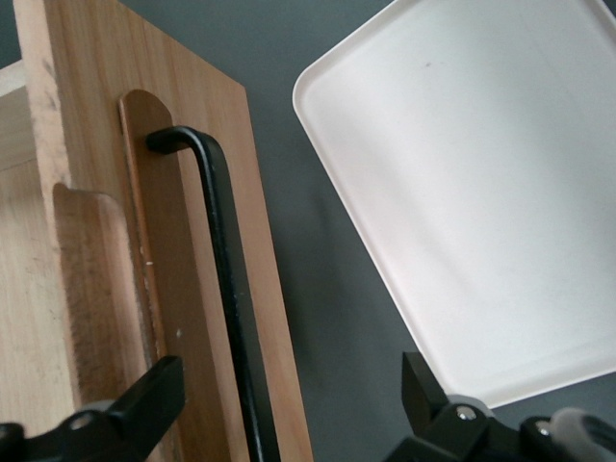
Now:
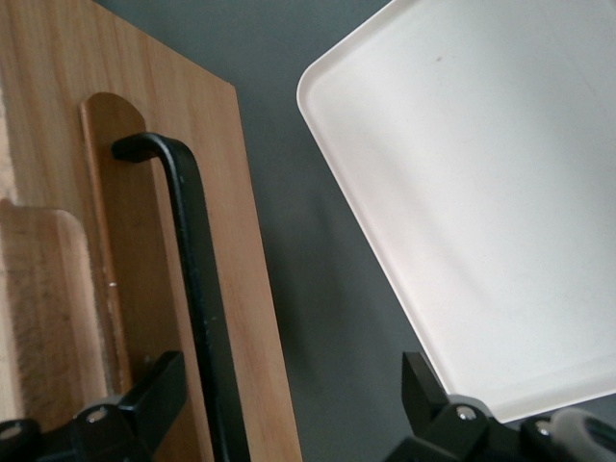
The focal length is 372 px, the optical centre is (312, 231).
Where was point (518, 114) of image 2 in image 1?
[501, 118]
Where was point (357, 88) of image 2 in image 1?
[351, 91]
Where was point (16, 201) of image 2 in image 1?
[70, 185]
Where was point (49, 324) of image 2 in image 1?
[94, 298]
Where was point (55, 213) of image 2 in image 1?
[97, 197]
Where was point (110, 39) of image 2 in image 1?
[139, 41]
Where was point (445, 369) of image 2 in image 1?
[434, 358]
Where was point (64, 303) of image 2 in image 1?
[105, 280]
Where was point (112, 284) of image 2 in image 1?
[148, 263]
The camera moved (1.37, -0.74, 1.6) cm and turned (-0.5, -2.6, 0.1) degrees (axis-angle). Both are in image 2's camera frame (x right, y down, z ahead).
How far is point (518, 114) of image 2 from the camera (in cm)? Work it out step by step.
Match in image 1: (501, 118)
Lens distortion: small
With the camera's turn undone = (501, 118) rotated by (0.5, 2.6, -0.1) degrees = (523, 111)
Parallax in x = 523 - 518 = 5 px, too small to triangulate
Depth ≈ 31.9 cm
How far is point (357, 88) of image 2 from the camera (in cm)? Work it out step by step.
Match in image 1: (351, 91)
Lens distortion: small
With the camera's turn undone = (351, 91) rotated by (0.5, 2.6, -0.1) degrees = (368, 86)
Parallax in x = 368 - 357 = 11 px
Pixels from centre = 368 - 312 = 56 px
Depth = (focal length · move right - pixels from centre · move ahead) / parallax = (372 · 1.37 - 56 · 1.6) / 11 = (509.64 - 89.6) / 11 = 420.04 / 11 = 38.2 cm
